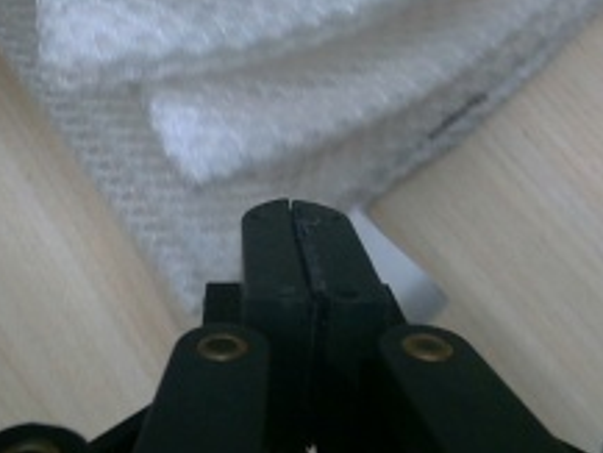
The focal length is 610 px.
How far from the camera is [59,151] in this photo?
0.488ft

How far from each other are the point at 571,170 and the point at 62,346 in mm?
126

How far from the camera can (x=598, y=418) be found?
13.7cm

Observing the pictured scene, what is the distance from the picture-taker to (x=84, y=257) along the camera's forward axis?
145mm

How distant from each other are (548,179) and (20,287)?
12.8cm

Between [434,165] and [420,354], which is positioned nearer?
[420,354]

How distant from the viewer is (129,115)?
14.6cm

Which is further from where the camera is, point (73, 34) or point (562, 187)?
point (562, 187)

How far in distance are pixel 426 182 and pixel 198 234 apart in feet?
0.178

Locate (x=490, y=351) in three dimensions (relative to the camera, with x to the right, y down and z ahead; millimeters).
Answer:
(41, 28, 140)

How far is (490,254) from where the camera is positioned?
142mm

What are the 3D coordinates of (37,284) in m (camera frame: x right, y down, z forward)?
(-0.066, 0.015, 0.145)

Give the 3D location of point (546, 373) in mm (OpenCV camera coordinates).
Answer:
(53, 32, 139)

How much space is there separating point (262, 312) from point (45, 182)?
101 millimetres

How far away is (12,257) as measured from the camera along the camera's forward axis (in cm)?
14.6

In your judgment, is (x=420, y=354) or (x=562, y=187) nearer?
(x=420, y=354)

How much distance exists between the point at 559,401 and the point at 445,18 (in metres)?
0.088

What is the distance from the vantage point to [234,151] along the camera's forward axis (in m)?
0.101

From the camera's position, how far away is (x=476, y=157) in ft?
0.472

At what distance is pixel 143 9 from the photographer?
9.1 centimetres
